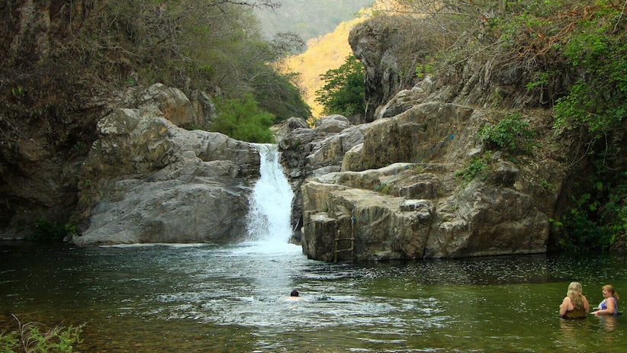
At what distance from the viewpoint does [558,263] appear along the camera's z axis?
15459 mm

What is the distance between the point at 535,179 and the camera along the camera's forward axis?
1772cm

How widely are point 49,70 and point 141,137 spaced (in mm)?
4749

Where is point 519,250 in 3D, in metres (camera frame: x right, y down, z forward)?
(5.54, 1.99, 17.39)

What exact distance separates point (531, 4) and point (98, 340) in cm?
1483

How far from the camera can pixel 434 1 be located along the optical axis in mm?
24410

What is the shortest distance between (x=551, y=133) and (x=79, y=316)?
14.5 metres

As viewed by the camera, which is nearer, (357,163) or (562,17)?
(562,17)

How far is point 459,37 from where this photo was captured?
23.8 meters

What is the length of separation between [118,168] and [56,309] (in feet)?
48.5

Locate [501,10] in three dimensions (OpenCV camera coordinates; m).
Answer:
(6.68, -5.90, 22.81)

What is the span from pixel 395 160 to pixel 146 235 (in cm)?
895

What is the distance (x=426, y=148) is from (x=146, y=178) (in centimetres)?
1068

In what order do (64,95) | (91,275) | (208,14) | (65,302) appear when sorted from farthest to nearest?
(208,14)
(64,95)
(91,275)
(65,302)

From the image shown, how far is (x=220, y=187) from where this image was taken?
2380cm

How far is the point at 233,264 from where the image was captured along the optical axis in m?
16.6

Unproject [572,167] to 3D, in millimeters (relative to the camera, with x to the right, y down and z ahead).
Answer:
(7429, -261, 18468)

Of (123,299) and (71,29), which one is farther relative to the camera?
(71,29)

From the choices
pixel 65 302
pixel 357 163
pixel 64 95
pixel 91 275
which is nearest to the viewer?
pixel 65 302

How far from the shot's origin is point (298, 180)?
25.4 m

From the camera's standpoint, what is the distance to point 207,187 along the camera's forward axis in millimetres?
23580

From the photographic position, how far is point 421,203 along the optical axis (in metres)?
17.0
